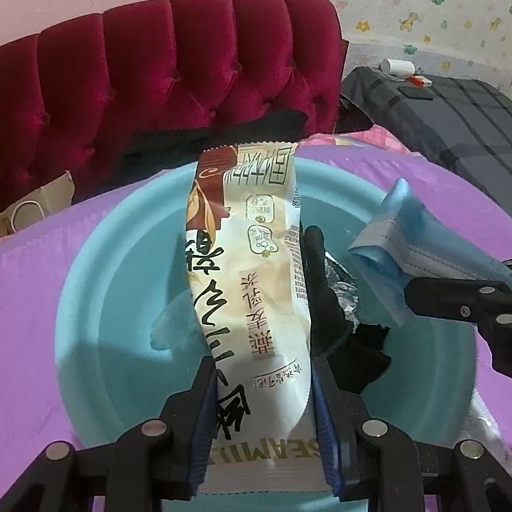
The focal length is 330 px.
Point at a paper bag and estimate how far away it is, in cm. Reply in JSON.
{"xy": [39, 207], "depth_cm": 66.7}
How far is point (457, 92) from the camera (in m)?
1.100
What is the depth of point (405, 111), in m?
0.921
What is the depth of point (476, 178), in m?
0.776
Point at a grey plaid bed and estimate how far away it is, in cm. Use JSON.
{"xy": [506, 149], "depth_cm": 95.3}
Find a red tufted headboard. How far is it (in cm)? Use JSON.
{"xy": [140, 90], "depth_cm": 70.5}
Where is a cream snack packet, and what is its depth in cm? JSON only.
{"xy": [251, 287], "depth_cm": 12.3}
